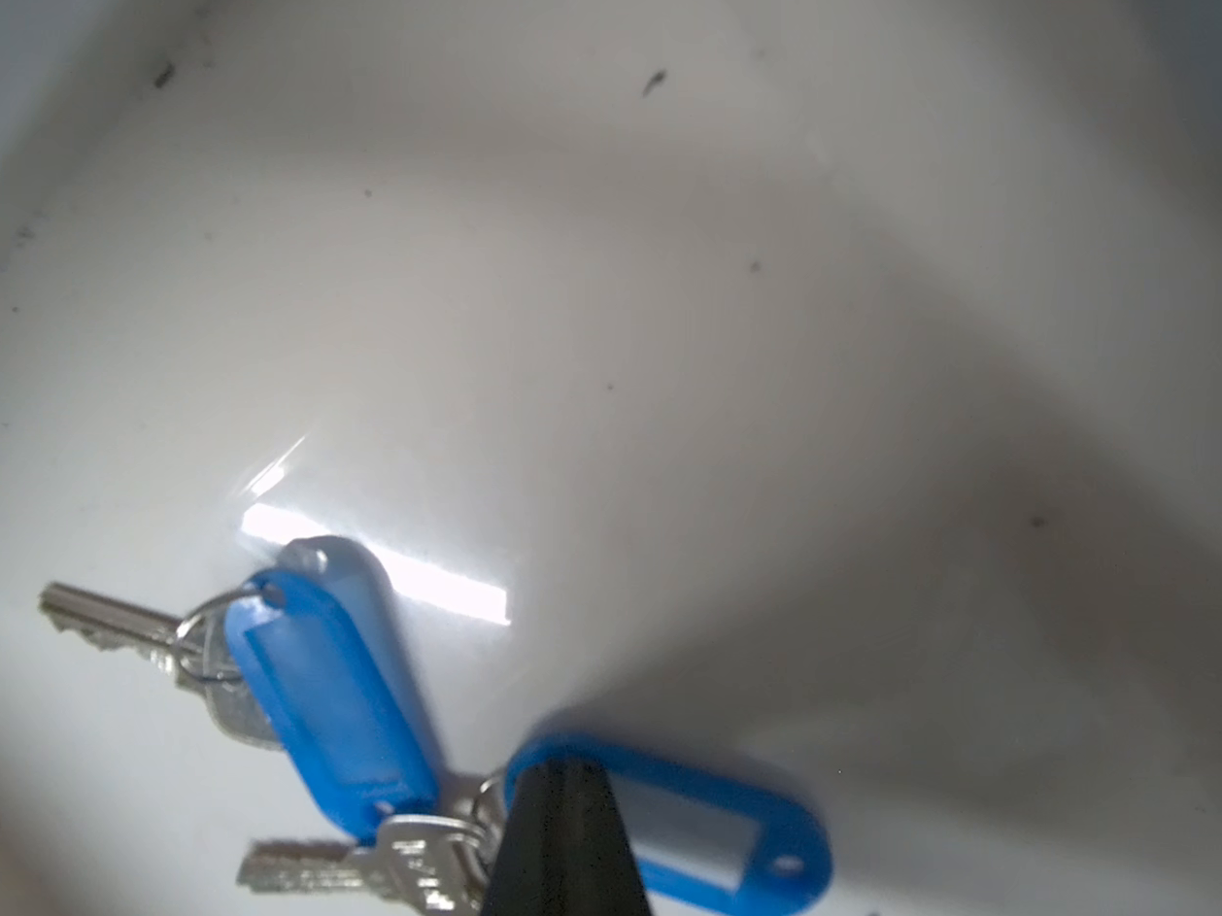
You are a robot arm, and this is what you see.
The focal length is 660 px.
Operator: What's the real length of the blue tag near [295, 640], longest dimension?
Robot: The object referred to as the blue tag near [295, 640] is roughly 1.6 in long.
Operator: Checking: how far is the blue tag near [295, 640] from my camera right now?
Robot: The range from the camera to the blue tag near [295, 640] is 3.9 in.
